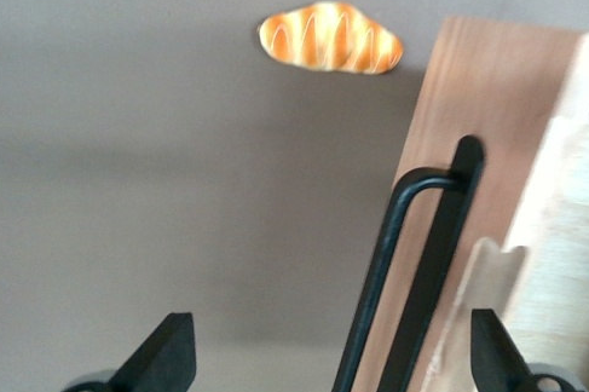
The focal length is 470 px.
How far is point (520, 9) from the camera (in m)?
0.489
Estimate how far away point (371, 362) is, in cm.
28.3
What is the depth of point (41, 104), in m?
0.420
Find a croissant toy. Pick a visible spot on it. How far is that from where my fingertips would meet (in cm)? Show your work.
Where the fingertips would meet: at (329, 296), depth ≈ 16.3 cm
Croissant toy: at (324, 35), depth ≈ 41.9 cm
Ahead = object depth − fingertip depth = 41.9 − 16.3 = 25.6 cm
Right of the fingertips ≈ -2.3 cm
Down from the fingertips ≈ -15.1 cm
Straight-line distance = √(ahead² + right² + down²) = √(25.6² + (-2.3)² + (-15.1)²) = 29.8 cm
